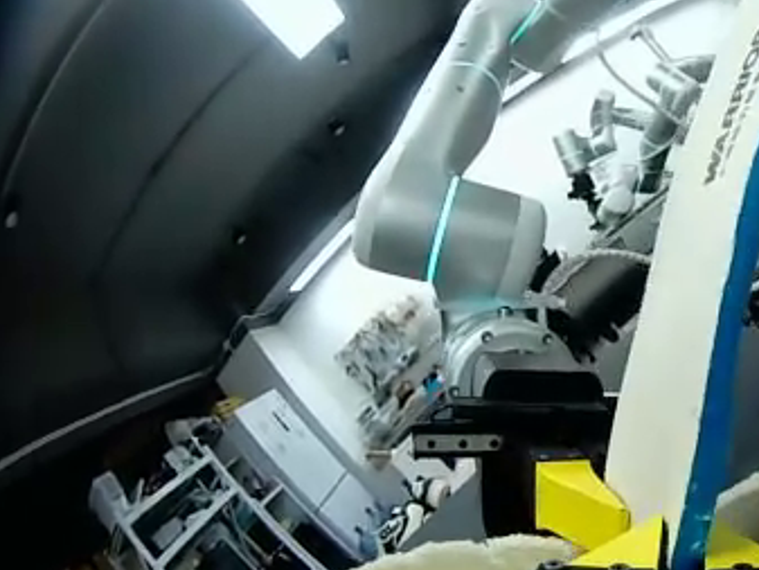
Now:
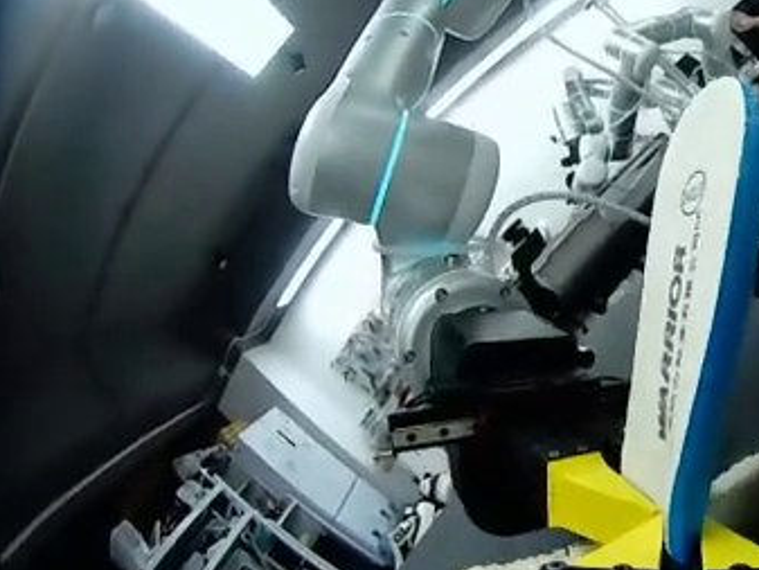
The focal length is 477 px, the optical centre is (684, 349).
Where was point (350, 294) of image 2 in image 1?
[363, 290]
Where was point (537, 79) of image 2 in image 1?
[572, 104]
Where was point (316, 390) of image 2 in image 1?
[316, 380]
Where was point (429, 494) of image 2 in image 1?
[420, 497]
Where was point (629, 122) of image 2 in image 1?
[661, 157]
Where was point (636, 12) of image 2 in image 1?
[679, 48]
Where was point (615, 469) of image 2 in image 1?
moved
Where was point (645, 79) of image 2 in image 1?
[681, 116]
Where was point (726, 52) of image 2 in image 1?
out of view
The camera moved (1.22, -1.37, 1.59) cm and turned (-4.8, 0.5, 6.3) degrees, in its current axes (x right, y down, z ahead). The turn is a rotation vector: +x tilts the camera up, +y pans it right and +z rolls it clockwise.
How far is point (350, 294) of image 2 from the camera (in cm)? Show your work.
Match in image 1: (363, 290)
Lens distortion: too large to triangulate
Depth ≈ 389.1 cm
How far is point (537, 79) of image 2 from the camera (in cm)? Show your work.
Match in image 1: (572, 104)
Lens distortion: too large to triangulate
Depth ≈ 385.3 cm
